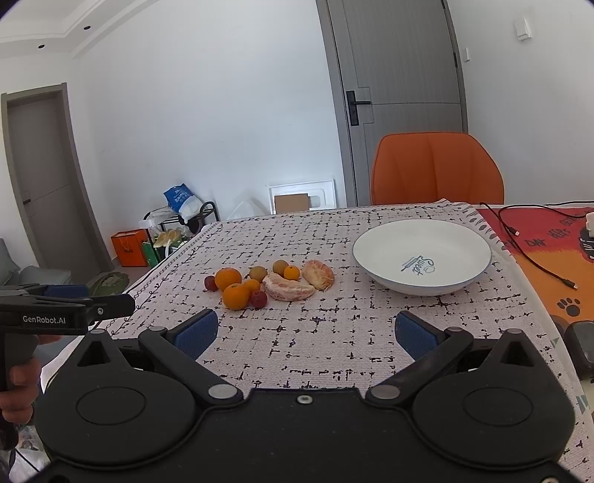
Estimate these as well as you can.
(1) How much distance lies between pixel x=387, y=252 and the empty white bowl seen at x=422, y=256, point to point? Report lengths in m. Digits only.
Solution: 0.057
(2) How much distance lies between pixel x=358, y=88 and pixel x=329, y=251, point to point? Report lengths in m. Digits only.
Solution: 1.501
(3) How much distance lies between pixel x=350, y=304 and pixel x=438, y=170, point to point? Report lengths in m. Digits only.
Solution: 0.719
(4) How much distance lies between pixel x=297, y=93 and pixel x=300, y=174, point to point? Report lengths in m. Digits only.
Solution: 0.563
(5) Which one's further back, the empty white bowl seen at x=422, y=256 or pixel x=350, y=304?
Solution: empty white bowl seen at x=422, y=256
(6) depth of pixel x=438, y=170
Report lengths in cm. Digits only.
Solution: 84.7
